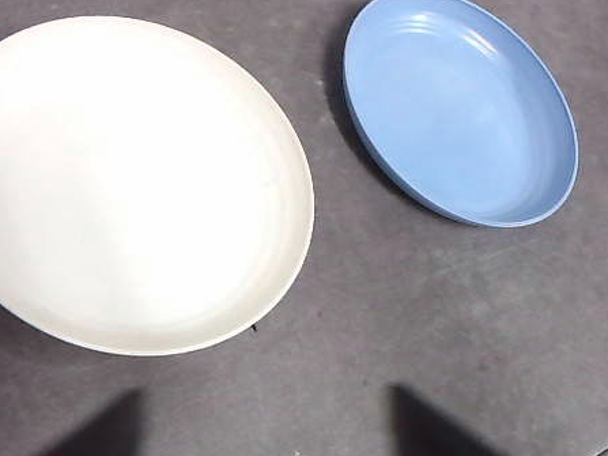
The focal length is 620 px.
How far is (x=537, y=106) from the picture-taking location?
51.4 centimetres

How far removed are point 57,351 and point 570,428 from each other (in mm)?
323

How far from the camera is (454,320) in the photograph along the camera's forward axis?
408 mm

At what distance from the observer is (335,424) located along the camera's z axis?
0.343 metres

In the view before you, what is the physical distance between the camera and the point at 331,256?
1.279 feet

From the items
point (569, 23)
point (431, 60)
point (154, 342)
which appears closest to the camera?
point (154, 342)

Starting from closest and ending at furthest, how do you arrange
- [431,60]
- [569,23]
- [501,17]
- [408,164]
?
[408,164]
[431,60]
[501,17]
[569,23]

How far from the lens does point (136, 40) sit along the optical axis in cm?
36.7

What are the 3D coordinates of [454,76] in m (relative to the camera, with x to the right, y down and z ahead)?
(0.118, -0.119, 0.502)

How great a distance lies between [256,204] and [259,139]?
0.043 meters

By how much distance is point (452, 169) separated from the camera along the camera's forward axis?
1.501ft

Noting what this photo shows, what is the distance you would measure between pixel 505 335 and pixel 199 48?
0.892ft

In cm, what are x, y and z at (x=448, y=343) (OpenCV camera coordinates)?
(9.2, 7.4, 39.8)

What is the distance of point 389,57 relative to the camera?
1.560ft

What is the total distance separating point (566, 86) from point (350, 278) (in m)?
0.309

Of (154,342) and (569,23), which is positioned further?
(569,23)

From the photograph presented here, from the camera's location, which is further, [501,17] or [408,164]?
[501,17]

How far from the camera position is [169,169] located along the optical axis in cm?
35.9

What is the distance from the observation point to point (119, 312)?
1.007 ft

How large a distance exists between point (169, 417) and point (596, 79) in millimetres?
492

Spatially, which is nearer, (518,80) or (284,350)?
(284,350)

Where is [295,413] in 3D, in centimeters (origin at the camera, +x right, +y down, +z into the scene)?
(-0.4, 10.2, 33.7)

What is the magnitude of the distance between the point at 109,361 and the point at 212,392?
0.185ft
